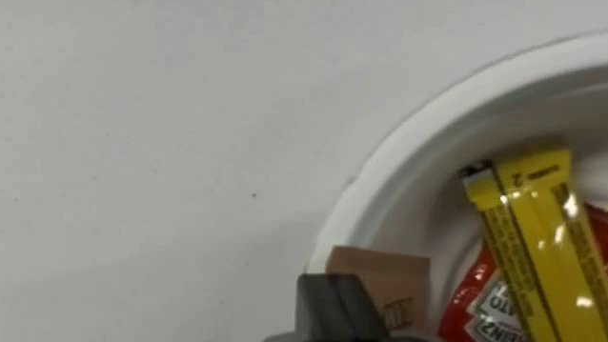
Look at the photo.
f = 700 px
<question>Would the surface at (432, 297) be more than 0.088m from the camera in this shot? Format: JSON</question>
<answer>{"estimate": true}</answer>
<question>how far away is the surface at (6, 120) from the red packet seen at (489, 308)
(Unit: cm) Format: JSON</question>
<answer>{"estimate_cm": 16.2}</answer>
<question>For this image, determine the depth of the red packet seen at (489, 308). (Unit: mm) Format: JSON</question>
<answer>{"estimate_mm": 207}</answer>
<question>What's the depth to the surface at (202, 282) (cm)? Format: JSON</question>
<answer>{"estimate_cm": 22.6}</answer>
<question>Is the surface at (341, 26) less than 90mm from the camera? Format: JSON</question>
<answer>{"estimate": false}</answer>
